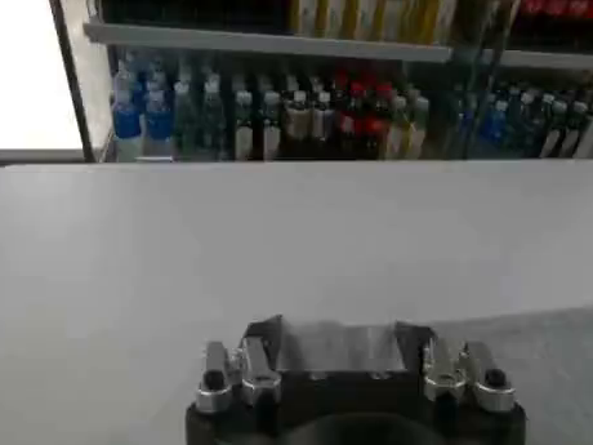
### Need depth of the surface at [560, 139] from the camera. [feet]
about 4.4 ft

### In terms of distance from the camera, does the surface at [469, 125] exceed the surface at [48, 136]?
no

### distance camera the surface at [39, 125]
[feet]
about 5.4 ft

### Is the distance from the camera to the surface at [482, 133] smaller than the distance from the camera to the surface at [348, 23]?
no

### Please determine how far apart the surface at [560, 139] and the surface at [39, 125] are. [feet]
about 6.1 ft

